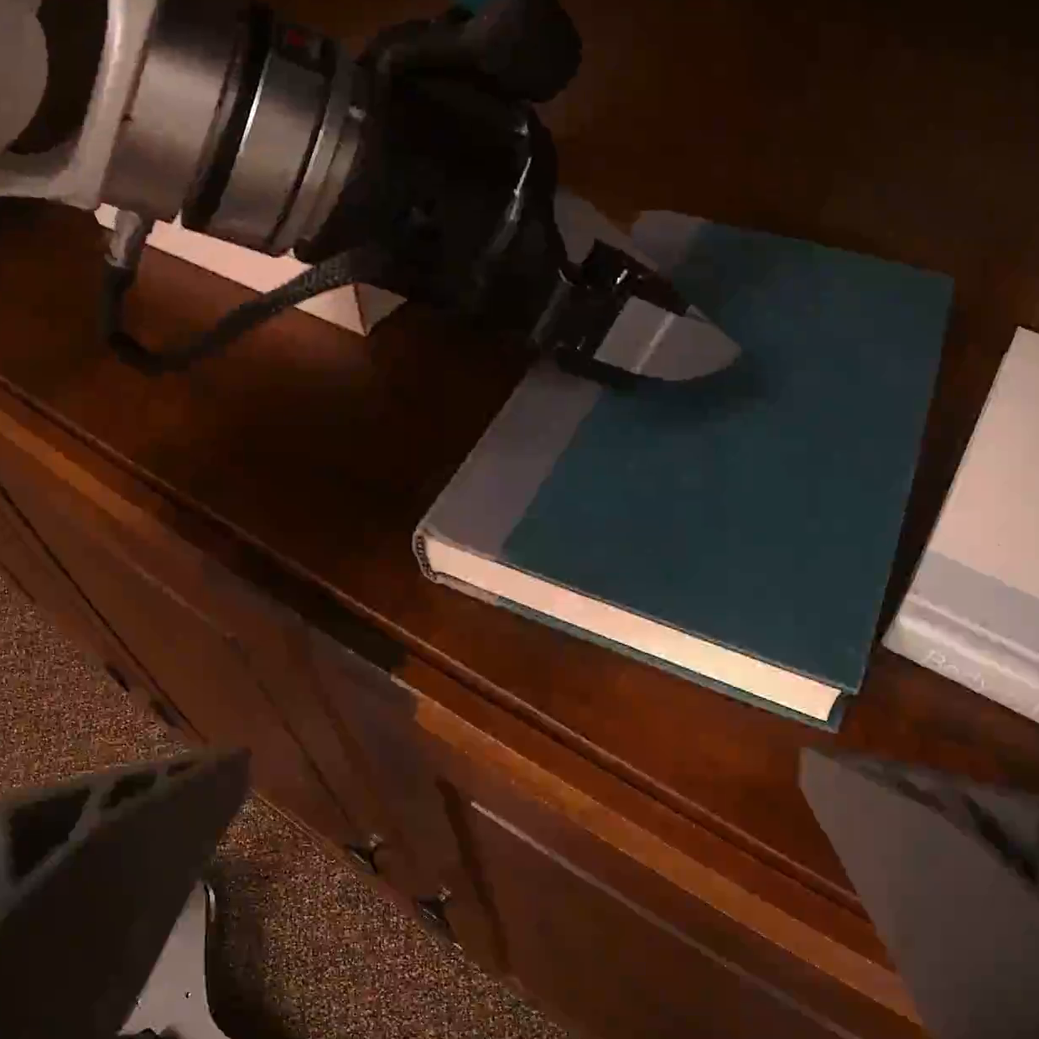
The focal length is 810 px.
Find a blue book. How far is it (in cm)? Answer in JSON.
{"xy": [706, 525], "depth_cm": 29.0}
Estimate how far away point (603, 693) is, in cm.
28.8
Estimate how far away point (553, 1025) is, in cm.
87.5
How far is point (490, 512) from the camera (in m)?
0.298
